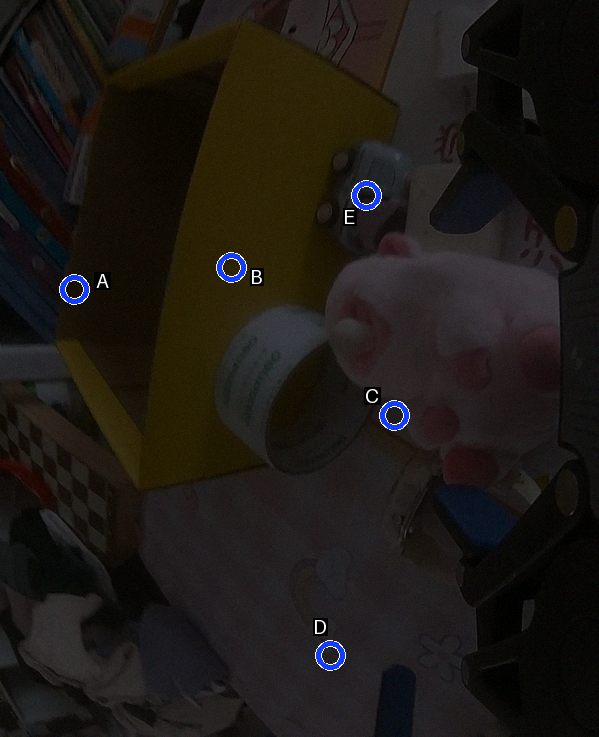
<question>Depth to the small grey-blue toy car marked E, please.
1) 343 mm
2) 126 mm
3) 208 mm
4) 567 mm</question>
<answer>3</answer>
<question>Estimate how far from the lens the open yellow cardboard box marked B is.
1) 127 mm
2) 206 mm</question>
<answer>2</answer>
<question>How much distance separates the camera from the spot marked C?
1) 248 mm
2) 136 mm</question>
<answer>1</answer>
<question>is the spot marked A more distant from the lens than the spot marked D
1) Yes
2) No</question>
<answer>1</answer>
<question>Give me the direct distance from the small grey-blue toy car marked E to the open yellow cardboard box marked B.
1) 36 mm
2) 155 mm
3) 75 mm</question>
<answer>3</answer>
